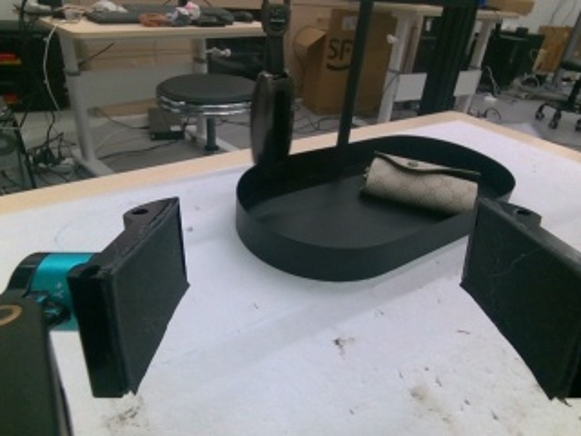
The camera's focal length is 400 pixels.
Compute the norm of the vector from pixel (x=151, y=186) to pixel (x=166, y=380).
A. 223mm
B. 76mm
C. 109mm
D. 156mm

A. 223mm

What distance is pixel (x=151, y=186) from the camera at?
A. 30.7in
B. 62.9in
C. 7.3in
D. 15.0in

D. 15.0in

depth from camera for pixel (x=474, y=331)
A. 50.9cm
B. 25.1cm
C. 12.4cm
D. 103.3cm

B. 25.1cm

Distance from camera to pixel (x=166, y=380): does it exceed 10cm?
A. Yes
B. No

A. Yes

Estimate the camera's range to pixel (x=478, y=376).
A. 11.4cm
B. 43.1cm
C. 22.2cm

C. 22.2cm

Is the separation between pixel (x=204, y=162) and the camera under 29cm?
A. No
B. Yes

A. No

